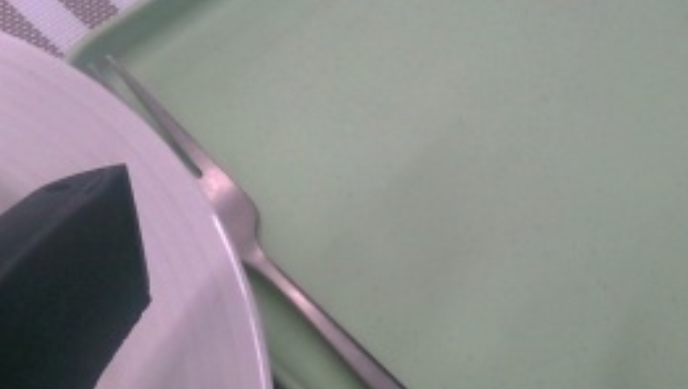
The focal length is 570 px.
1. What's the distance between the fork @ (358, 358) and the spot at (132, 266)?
approx 7.8 cm
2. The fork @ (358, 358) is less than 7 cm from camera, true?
Nope.
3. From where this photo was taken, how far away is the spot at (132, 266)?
Depth: 8.7 cm.
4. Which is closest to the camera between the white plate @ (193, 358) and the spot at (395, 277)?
Looks like the white plate @ (193, 358).
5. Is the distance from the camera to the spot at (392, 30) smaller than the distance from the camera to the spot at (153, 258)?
Nope.
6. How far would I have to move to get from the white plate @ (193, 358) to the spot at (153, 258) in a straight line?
My estimate is 2.4 cm.
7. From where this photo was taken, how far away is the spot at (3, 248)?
It's about 6.7 cm away.
